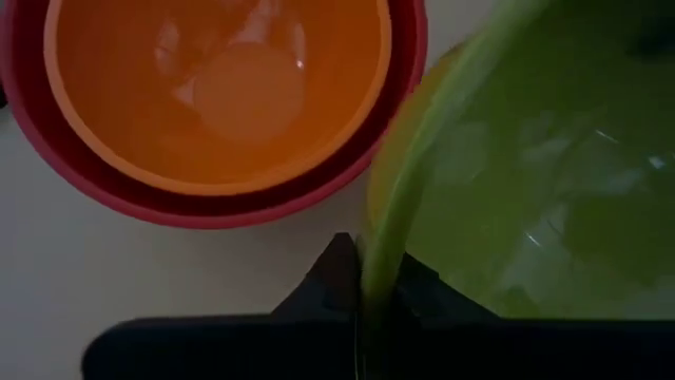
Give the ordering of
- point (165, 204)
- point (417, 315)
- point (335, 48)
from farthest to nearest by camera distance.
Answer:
point (335, 48)
point (165, 204)
point (417, 315)

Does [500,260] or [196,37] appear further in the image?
[196,37]

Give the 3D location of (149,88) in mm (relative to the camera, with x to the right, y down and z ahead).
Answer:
(-151, -83, 268)

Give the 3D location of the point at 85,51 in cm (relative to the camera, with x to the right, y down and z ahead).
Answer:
(-17.8, -9.9, 23.6)

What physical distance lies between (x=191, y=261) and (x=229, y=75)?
166mm

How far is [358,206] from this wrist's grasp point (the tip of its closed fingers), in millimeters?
206

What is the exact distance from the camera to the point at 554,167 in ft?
0.484

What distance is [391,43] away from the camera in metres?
0.240

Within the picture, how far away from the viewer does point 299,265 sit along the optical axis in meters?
0.301

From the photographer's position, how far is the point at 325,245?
306 millimetres

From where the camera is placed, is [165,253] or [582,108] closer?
[582,108]

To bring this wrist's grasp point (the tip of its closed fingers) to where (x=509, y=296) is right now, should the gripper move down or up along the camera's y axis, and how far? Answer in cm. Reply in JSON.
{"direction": "down", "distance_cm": 2.7}

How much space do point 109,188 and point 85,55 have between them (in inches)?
4.05

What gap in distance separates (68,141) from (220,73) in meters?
0.128

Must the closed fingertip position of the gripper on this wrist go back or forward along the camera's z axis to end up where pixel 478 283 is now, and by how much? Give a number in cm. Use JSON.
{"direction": "forward", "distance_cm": 3.7}

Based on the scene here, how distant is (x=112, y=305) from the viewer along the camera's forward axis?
0.287m

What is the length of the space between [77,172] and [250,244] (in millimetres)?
139

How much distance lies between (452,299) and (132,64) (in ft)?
0.958

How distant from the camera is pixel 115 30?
0.251 meters

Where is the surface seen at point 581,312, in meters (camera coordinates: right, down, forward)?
(0.110, 0.055, 0.154)

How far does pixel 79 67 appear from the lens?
0.758 ft

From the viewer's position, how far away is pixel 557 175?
14.9 centimetres

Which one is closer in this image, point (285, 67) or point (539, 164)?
point (539, 164)

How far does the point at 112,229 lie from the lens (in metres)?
0.299

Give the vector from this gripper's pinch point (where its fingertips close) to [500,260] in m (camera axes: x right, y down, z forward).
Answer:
(0.061, 0.010, 0.041)

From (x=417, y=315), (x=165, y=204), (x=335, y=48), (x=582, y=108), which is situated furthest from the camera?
(x=335, y=48)

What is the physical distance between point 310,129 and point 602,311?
0.213 metres
